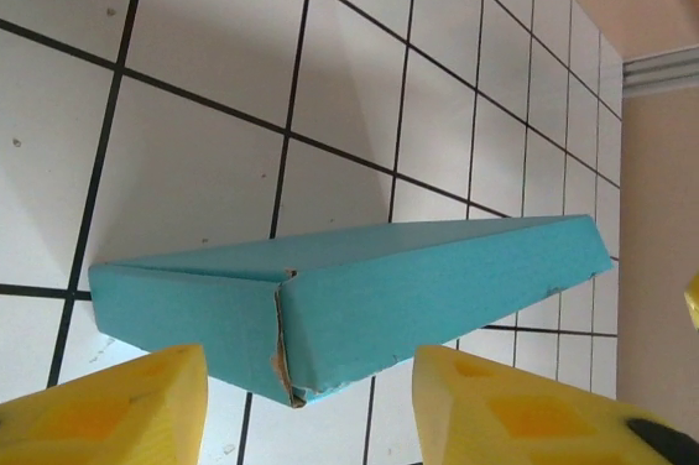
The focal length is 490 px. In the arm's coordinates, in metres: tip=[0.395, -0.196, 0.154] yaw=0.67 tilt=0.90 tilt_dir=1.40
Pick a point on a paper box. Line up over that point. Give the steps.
Paper box: pixel (296, 317)
Spot straight below the gripper: (63, 297)
Error right in the picture ≈ 0.011 m
Error up in the picture ≈ 0.007 m (measured in the arm's xy plane; from this camera angle, the point appears below the landing spot)
Picture right, in the arm's axes = (cos(yaw), sin(yaw)) = (cos(0.67), sin(0.67)) = (0.784, 0.621)
Picture up, in the arm's axes = (-sin(yaw), cos(yaw)) = (-0.621, 0.784)
Move = error right × picture right + error up × picture up = 0.011 × (0.784, 0.621) + 0.007 × (-0.621, 0.784) = (0.004, 0.012) m
Goal = tip + move = (0.395, -0.196) + (0.004, 0.012) = (0.399, -0.184) m
Length of the move = √(0.004² + 0.012²) = 0.013 m
Lined up already (within 0.02 m)? 0.013 < 0.02, so yes
